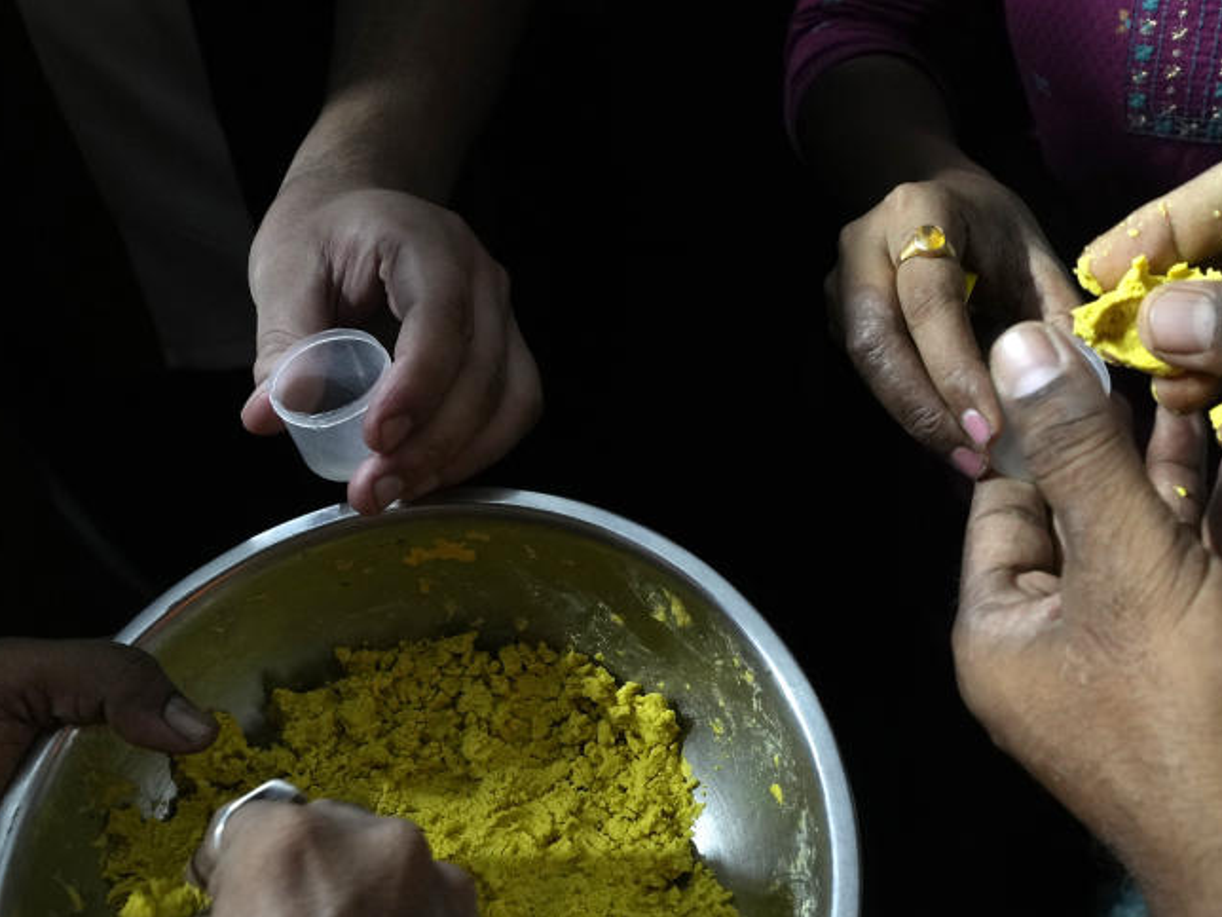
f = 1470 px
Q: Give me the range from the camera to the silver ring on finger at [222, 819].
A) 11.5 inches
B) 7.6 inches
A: A)
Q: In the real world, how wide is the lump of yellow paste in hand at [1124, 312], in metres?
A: 0.025 metres
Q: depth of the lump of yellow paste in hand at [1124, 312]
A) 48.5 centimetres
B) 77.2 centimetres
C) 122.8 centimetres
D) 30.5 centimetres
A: D)
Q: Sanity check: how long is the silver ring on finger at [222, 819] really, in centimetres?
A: 2.6 centimetres
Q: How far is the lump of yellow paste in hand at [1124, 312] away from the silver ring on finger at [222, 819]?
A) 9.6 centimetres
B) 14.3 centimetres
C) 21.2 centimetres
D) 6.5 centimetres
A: C)
